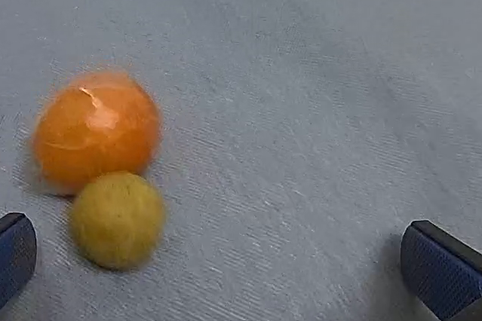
The breadth of the yellow fruit near column 117, row 215 is about 2.4 centimetres.
In this image, the depth of the orange fruit near column 100, row 126 is roughly 15.5 centimetres.
In the real scene, the yellow fruit near column 117, row 215 and the orange fruit near column 100, row 126 are separated by 2.9 centimetres, point to point.
